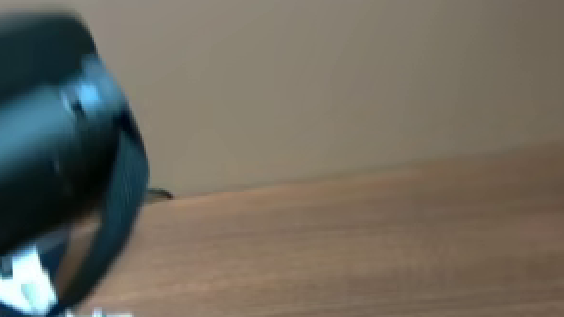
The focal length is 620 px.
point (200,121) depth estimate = 0.610 m
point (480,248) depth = 0.466 m
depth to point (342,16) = 0.571 m
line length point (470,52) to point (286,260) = 0.265 m
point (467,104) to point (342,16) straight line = 0.149 m
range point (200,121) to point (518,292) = 0.333 m
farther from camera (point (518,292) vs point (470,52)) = point (470,52)
